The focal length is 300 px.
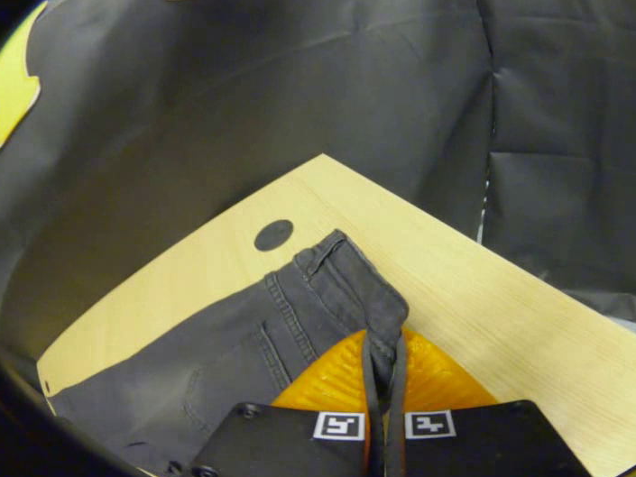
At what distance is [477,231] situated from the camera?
0.738 metres

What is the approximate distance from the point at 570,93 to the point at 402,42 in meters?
0.362

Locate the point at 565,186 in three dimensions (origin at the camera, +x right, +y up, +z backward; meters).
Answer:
(0.570, 0.131, -0.479)

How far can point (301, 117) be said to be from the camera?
0.416 metres

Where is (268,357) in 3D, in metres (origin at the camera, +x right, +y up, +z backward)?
(-0.041, -0.100, -0.198)

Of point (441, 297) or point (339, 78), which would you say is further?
point (339, 78)

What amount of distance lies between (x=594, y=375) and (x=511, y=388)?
0.054 metres

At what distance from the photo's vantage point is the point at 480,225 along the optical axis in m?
0.732

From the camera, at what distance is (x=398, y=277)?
21.4 cm

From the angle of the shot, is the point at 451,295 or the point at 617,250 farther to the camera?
the point at 617,250

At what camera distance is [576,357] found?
10.2 centimetres

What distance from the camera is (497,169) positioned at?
22.93 inches

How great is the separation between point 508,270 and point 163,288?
395mm

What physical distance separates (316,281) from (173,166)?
11.43 inches

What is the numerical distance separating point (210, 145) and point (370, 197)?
247mm

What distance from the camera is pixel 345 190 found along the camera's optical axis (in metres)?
0.345

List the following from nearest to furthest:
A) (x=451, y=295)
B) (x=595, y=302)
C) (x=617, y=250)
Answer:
(x=451, y=295) → (x=617, y=250) → (x=595, y=302)

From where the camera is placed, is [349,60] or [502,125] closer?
[349,60]

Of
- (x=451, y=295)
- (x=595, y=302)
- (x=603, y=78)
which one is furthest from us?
(x=595, y=302)

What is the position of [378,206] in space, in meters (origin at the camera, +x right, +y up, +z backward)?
(0.062, 0.037, -0.292)

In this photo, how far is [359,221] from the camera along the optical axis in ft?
0.940

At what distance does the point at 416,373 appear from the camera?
9.9cm

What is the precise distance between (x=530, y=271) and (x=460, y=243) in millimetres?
746
